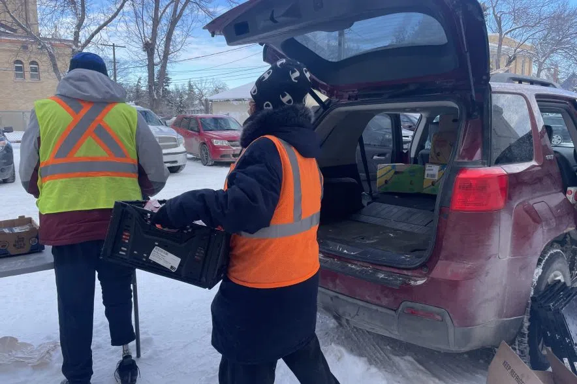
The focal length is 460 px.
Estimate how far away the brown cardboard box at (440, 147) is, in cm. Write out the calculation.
Edges: (444, 131), (439, 164)
Actual size ~ 34.0 cm
Apparent size = sqrt((444 - 439)**2 + (164 - 131)**2) = 33 px
Distance = focal length * actual size / apparent size = 460 * 34.0 / 33 = 473.9 cm
